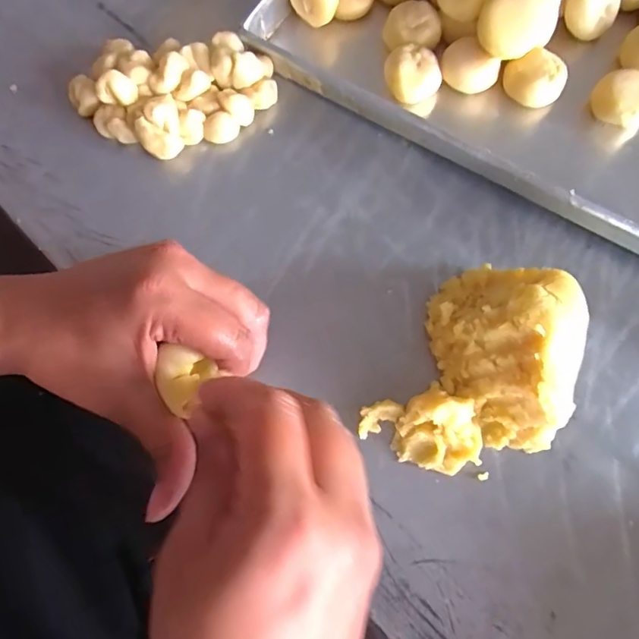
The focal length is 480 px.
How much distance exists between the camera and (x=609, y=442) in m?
0.272

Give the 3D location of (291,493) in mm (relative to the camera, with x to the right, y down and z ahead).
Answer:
(-9, 57, 158)

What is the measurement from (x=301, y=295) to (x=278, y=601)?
0.608ft

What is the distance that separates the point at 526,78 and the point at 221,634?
0.351 meters

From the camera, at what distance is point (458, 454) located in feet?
0.868

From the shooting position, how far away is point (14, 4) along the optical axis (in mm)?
382

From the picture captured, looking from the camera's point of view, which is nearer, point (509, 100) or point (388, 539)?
point (388, 539)

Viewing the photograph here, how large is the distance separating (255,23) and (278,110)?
6.0 centimetres

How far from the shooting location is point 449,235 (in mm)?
316

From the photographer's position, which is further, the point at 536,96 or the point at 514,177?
the point at 536,96

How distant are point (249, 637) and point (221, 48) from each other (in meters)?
0.333

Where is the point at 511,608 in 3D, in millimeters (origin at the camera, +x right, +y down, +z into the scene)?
(99, 149, 249)

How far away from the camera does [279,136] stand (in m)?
0.342

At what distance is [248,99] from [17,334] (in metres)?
0.211

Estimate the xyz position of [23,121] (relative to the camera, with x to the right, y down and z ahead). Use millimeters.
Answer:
(-213, -143, 348)

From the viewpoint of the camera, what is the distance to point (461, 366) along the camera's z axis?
10.91 inches

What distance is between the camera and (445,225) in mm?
318

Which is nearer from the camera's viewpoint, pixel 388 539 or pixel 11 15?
pixel 388 539

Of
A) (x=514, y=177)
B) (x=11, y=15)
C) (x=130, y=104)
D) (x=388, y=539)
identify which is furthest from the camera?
(x=11, y=15)

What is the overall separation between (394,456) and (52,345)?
0.605ft

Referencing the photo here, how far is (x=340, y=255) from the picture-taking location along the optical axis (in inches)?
12.35

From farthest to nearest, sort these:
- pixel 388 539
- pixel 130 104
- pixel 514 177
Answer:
pixel 130 104, pixel 514 177, pixel 388 539

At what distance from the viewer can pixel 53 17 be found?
1.234 ft
